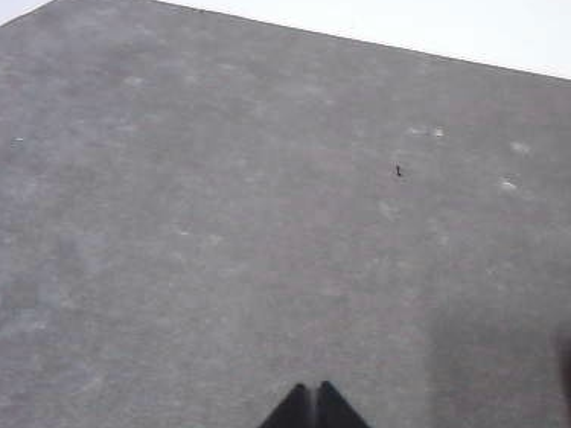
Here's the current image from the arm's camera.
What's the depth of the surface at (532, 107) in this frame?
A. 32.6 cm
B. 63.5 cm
B
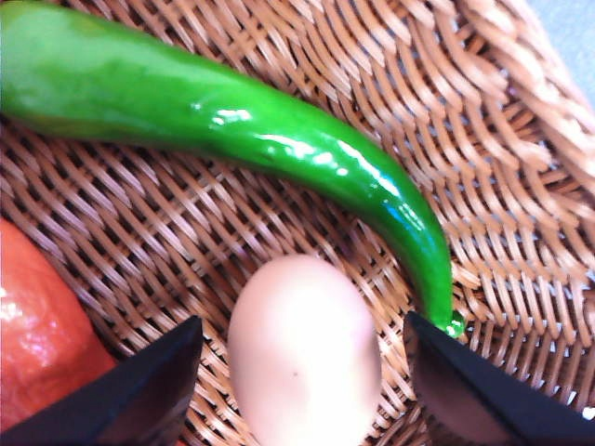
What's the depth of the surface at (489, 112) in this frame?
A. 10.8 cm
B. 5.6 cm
A
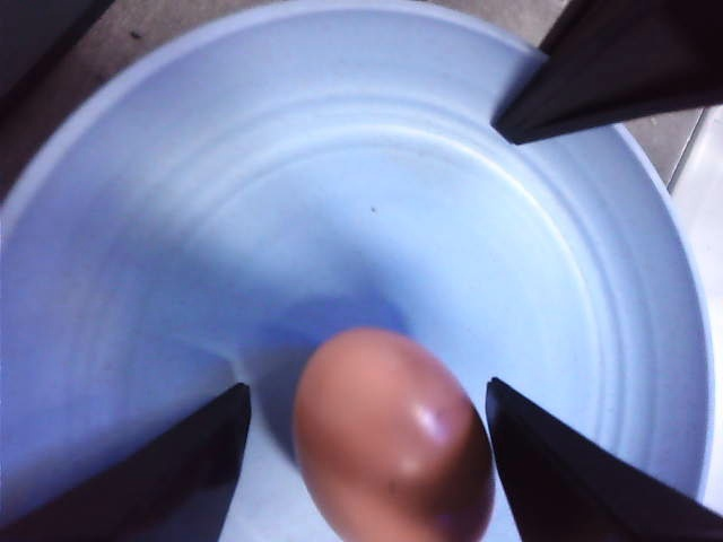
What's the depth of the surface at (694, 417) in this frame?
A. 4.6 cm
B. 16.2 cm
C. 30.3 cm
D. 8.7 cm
B
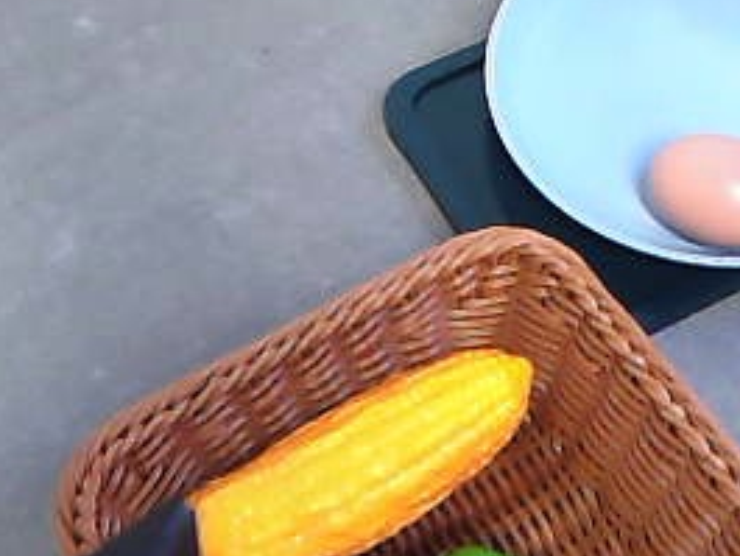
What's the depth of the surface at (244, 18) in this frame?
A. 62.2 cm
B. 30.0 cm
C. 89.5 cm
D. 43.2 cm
A
